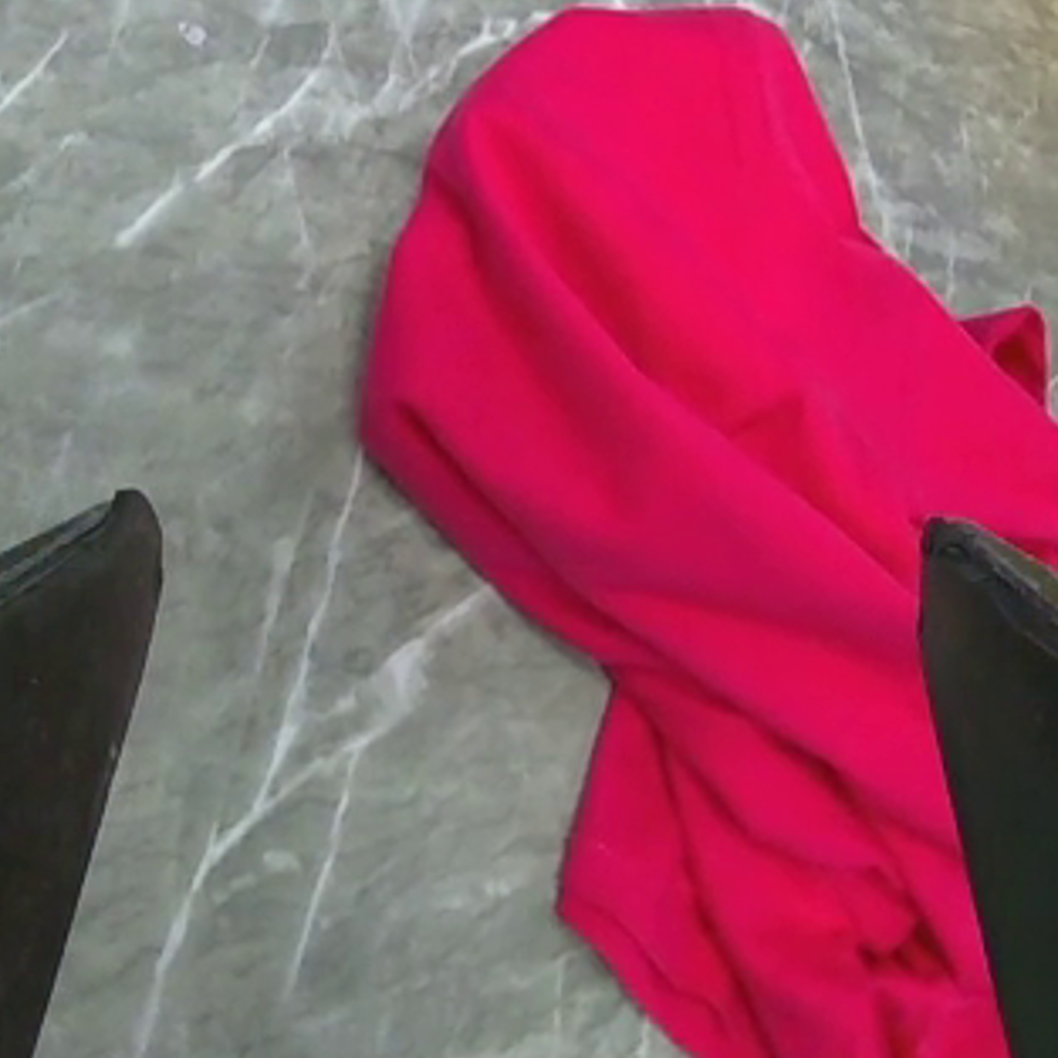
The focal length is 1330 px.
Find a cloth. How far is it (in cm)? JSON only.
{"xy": [664, 390], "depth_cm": 33.8}
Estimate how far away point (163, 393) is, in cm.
32.7
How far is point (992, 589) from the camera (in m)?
0.125
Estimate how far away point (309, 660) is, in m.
0.330
